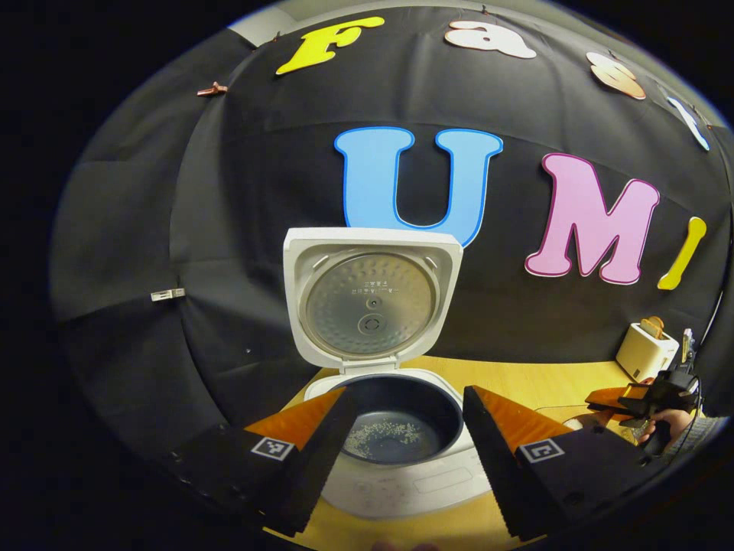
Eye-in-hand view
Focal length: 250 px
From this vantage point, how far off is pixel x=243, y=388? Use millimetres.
Its depth is about 659 mm.
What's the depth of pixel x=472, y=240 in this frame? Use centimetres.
About 44.6 cm.
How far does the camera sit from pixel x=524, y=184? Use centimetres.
It's roughly 36.9 cm from the lens.
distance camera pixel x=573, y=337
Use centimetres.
The camera is 46.7 cm from pixel x=573, y=337.
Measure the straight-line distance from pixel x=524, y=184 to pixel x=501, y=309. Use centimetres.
About 32.5 cm apart.
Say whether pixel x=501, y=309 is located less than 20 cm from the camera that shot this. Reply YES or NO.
NO
